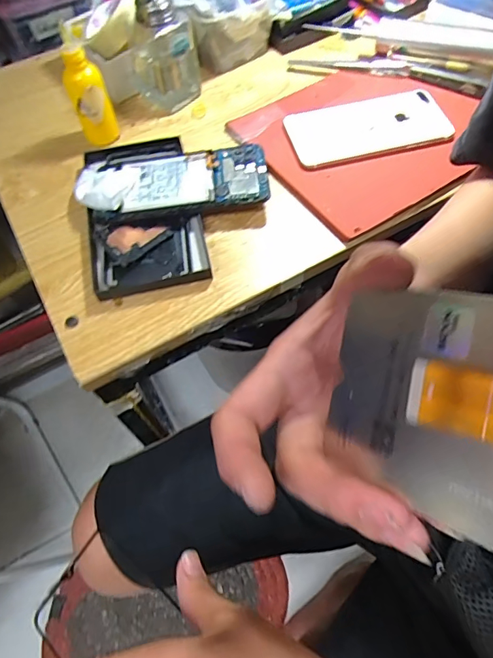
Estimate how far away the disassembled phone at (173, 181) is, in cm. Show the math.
Edge pixels: (74, 196), (268, 172)
True size across the view ≈ 17.7 cm
Size in pixels = √((268 − 74)² + (196 − 172)²) = 195 px
Focal length ≈ 440 px
Depth = focal length × true size / size in pixels = 440 × 17.7 / 195 = 39.9 cm
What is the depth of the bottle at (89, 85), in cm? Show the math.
Edge pixels: (63, 23), (111, 144)
True size across the view ≈ 12.4 cm
Size in pixels = √((111 − 63)² + (144 − 23)²) = 130 px
Depth = focal length × true size / size in pixels = 440 × 12.4 / 130 = 42.0 cm
